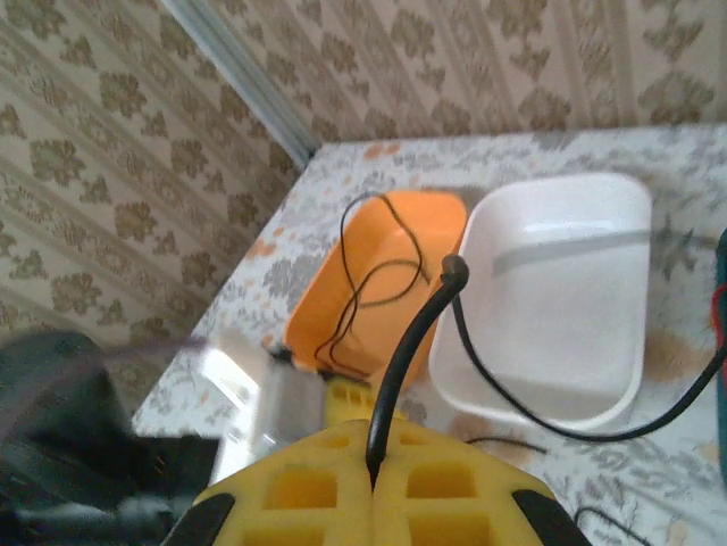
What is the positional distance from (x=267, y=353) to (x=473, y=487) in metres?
0.157

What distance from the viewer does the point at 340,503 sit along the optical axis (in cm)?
6.2

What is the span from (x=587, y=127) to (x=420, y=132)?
258mm

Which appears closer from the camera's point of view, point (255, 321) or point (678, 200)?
point (678, 200)

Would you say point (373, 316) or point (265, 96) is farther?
point (265, 96)

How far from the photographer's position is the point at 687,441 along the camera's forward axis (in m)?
0.318

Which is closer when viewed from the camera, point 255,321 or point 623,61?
point 623,61

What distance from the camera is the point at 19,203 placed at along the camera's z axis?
600mm

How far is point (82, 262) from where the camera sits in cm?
66.8

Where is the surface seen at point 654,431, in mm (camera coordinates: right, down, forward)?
(218, 120, 331)

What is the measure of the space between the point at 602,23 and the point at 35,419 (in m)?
0.552

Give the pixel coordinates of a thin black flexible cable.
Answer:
(400, 352)

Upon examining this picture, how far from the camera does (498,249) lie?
1.600 ft

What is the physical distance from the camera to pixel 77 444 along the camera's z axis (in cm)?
18.4

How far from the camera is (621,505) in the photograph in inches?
12.49

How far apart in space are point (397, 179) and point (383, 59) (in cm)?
17.0

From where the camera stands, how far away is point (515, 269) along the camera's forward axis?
18.65 inches

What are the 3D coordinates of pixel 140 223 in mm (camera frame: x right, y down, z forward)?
(-369, -80, 719)
